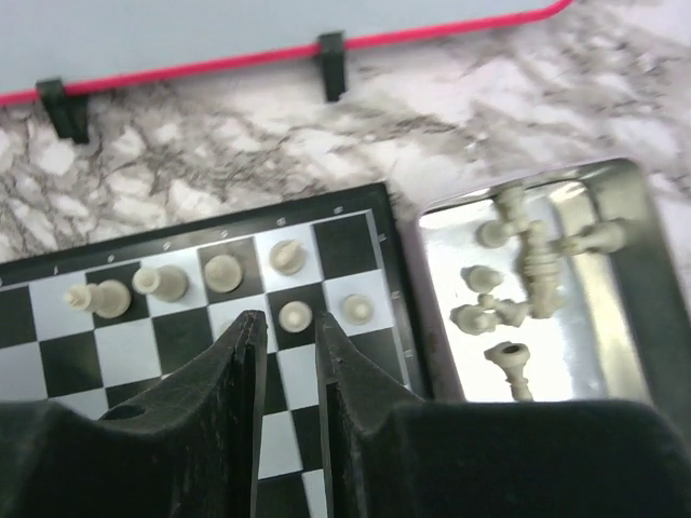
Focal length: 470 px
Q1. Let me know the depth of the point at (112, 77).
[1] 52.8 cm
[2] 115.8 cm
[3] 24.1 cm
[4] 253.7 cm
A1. 3

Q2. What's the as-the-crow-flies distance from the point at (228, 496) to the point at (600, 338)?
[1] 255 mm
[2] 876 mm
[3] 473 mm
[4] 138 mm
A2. 1

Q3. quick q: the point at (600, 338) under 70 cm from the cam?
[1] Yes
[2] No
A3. 1

